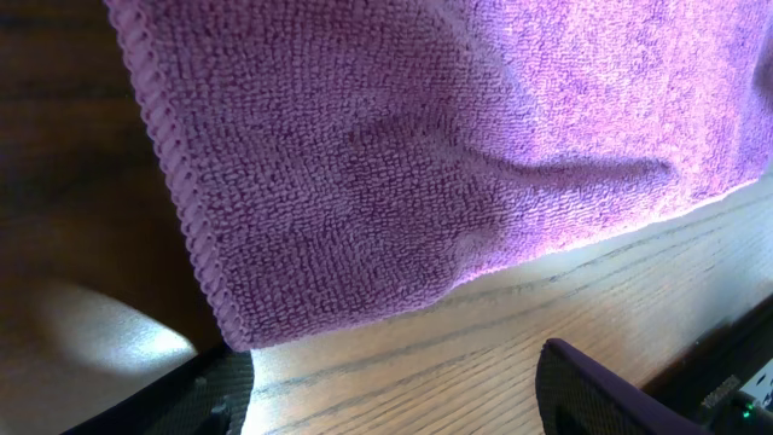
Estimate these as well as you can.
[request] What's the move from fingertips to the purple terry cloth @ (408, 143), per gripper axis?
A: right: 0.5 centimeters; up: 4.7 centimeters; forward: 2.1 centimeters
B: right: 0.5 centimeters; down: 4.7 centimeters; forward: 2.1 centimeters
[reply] A: right: 0.5 centimeters; up: 4.7 centimeters; forward: 2.1 centimeters
